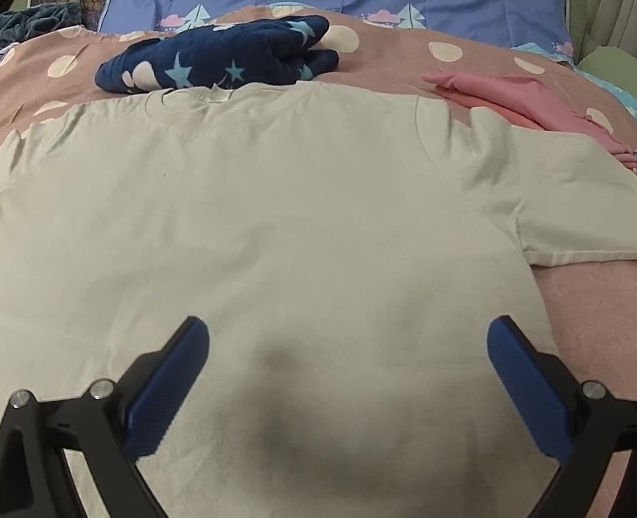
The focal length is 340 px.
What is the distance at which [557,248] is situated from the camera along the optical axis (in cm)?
18.5

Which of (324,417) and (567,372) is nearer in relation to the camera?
(567,372)

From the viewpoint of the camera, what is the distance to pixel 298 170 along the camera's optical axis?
234 mm

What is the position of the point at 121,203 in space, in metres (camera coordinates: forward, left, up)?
(0.214, 0.143, 0.036)

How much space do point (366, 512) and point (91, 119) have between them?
16.01 inches

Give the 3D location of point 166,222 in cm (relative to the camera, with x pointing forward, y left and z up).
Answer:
(20.5, 10.0, 2.1)

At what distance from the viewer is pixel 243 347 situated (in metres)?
0.156

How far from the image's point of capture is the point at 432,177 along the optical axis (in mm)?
223

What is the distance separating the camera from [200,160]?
0.242 metres

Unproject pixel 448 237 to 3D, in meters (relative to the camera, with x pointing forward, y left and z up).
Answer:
(0.190, -0.077, 0.012)

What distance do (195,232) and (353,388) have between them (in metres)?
0.131

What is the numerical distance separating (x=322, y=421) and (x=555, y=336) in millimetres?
131

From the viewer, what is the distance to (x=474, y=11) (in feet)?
2.343

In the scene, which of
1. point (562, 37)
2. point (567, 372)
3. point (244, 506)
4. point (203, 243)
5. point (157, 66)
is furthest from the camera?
point (562, 37)

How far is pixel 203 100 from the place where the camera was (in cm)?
30.4

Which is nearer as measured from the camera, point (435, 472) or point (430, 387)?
point (435, 472)

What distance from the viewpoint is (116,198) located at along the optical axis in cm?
21.7

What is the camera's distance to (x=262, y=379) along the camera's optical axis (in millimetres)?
146

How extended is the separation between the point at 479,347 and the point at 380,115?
0.219 metres

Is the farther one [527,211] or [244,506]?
[527,211]

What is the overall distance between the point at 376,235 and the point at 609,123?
0.628m

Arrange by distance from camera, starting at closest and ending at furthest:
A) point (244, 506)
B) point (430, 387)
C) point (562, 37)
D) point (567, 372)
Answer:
point (567, 372) → point (244, 506) → point (430, 387) → point (562, 37)

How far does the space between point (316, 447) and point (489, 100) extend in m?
0.398
